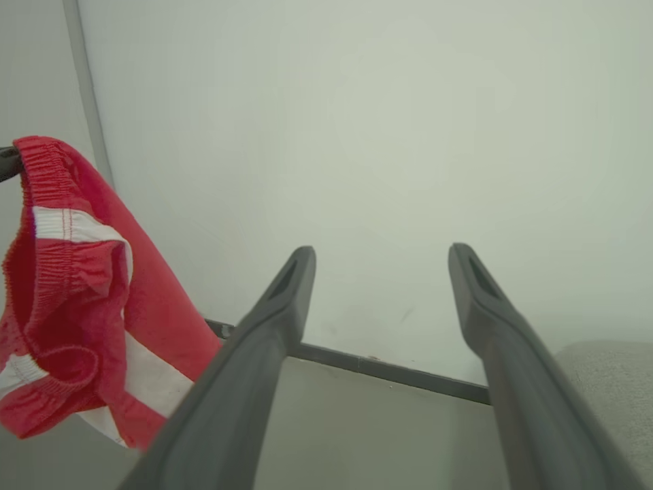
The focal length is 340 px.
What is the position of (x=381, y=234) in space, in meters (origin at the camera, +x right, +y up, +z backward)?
(0.114, 0.022, -0.695)

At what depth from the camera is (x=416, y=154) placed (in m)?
0.609

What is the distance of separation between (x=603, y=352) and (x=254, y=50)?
2.460 ft

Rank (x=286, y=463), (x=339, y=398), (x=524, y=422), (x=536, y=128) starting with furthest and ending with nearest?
(x=339, y=398)
(x=286, y=463)
(x=536, y=128)
(x=524, y=422)

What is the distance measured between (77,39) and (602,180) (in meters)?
1.118

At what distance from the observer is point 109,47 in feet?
2.606

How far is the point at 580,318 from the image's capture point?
0.590 metres

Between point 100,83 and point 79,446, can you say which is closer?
point 79,446

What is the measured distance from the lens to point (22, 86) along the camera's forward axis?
752 millimetres

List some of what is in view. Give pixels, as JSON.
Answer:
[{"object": "hanging garment", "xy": [73, 299]}]

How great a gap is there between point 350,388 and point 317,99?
65.1cm

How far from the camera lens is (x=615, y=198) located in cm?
49.7

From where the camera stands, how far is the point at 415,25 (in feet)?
1.761

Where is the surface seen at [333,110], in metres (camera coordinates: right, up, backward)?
(0.015, 0.248, -0.643)

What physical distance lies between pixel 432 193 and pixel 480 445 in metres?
0.537

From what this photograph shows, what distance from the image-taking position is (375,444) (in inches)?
26.22

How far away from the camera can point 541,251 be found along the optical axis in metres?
0.577
